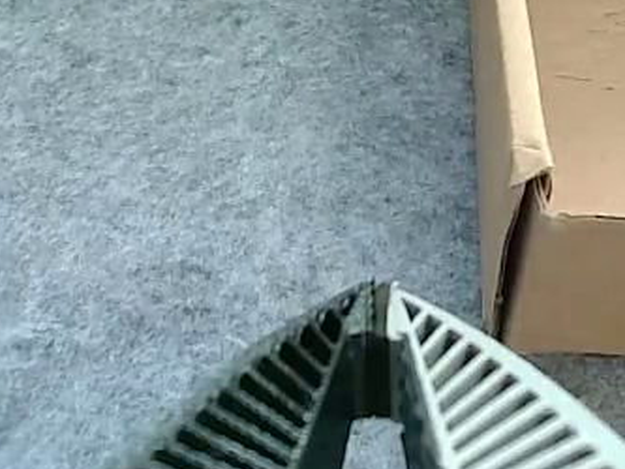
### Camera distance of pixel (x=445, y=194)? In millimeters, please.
216 mm

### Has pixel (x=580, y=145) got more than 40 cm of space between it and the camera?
no

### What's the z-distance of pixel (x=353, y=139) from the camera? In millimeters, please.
229 mm

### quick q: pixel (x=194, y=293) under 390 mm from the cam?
yes

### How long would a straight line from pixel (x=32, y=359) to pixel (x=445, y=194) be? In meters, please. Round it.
0.10 m

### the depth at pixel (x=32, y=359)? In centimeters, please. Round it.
20 cm

